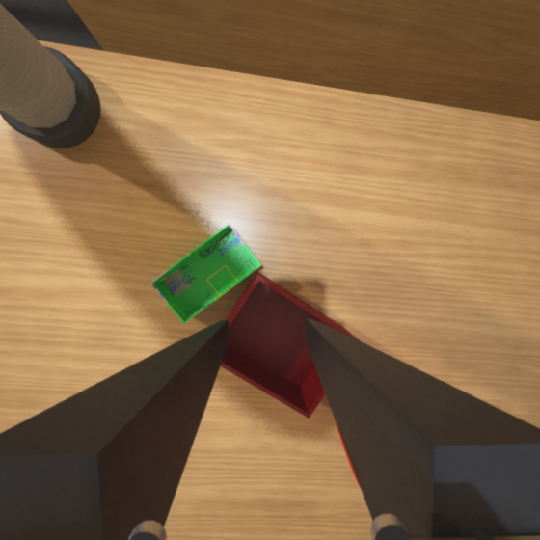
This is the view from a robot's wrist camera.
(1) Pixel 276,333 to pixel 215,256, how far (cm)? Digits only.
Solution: 11.7
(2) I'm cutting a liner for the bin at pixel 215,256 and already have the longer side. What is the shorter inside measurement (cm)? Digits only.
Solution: 5.2
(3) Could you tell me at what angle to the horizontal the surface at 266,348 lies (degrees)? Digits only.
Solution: 0
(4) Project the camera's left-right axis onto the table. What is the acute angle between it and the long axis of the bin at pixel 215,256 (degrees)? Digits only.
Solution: 37
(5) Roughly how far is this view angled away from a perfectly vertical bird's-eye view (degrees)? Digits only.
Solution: 6
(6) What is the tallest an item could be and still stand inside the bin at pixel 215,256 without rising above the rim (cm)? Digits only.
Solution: 2.5
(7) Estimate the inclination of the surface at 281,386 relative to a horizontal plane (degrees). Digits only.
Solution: 90
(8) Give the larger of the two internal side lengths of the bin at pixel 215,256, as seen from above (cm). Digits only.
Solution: 10.0
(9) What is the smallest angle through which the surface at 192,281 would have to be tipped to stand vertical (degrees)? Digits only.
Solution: 90
